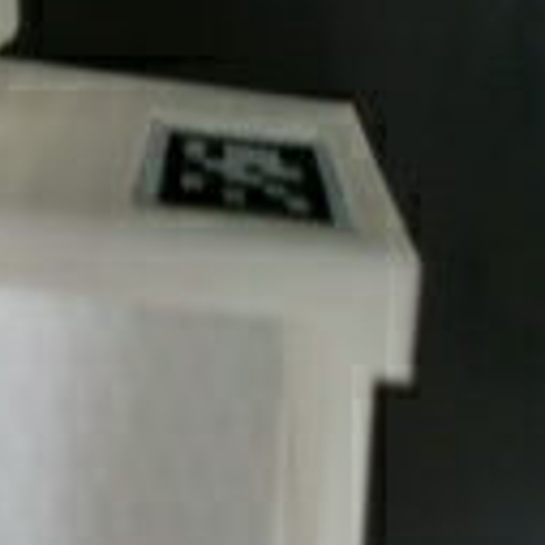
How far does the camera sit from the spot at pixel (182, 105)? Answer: 9.9 centimeters
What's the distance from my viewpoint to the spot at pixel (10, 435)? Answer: 11.5 centimeters
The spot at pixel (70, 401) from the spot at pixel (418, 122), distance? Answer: 6.4 centimeters
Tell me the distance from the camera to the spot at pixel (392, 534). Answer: 12.5 centimeters
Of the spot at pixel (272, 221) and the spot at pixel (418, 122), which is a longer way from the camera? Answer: The spot at pixel (418, 122)
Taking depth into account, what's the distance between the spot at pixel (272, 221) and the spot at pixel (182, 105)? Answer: 3.1 centimeters
